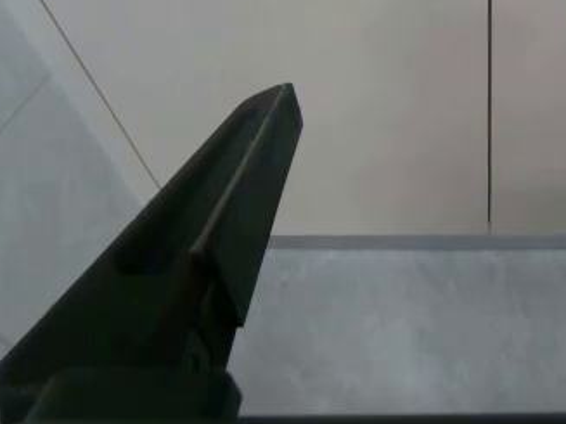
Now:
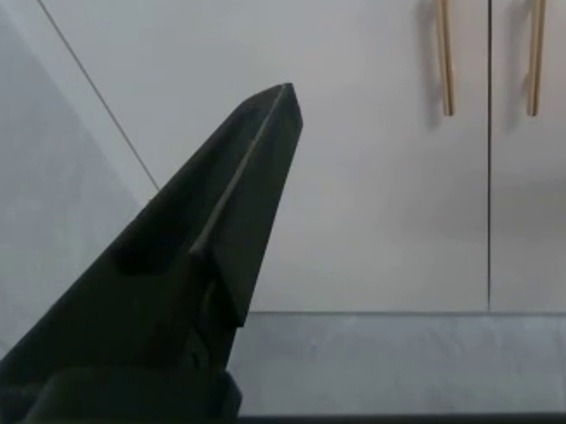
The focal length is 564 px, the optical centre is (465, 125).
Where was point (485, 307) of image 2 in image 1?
[486, 230]
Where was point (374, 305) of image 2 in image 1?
[352, 225]
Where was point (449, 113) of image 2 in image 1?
out of view
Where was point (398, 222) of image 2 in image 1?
[376, 98]
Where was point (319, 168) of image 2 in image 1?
[272, 12]
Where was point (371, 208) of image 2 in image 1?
[341, 76]
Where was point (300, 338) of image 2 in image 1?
[267, 275]
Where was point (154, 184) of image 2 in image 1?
[65, 40]
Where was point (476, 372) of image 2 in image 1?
[475, 310]
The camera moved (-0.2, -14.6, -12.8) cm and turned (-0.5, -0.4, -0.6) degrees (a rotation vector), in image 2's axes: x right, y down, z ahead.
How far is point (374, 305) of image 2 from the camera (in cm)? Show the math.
In image 1: (352, 225)
Lens distortion: small
Corrected for the turn = (352, 225) rotated by (0.5, 0.4, 0.6) degrees = (355, 219)
Parallax in y = 219 − 305 = -86 px
Pixels from centre = 219 − 125 = 94 px
Depth = (focal length × move down − pixels from centre × move ahead) / parallax = (564 × (-14.6) − 94 × (-12.8)) / (-86) = (-8234.4 − (-1203.2)) / (-86) = -7031.2 / (-86) = 81.8 cm
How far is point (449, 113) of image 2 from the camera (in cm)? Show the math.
In image 1: out of view, so can't triangulate
Estimated depth ≈ 51.2 cm
